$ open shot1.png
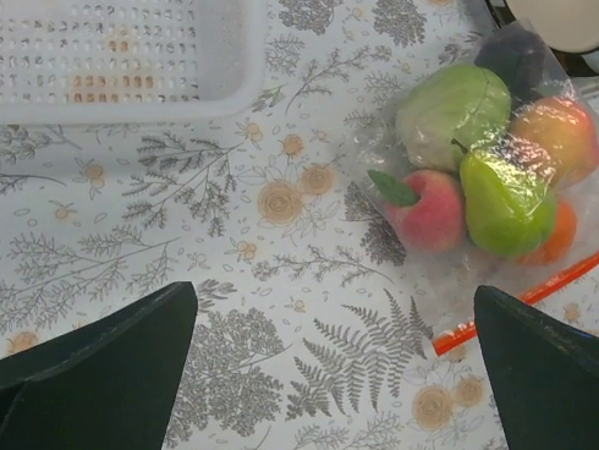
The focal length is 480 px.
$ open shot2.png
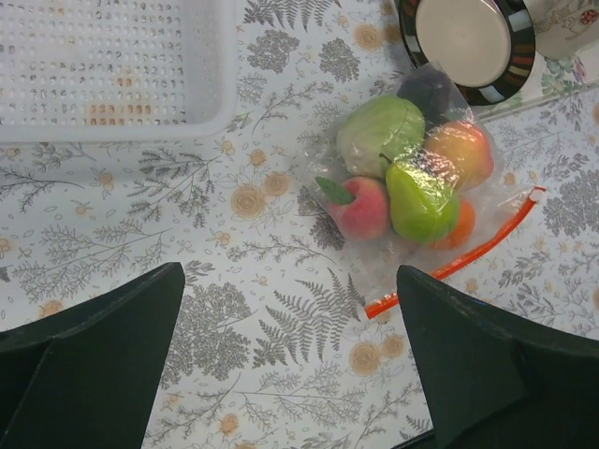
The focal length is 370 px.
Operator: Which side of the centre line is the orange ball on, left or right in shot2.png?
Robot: right
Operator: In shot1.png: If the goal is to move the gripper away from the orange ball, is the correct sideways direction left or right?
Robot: left
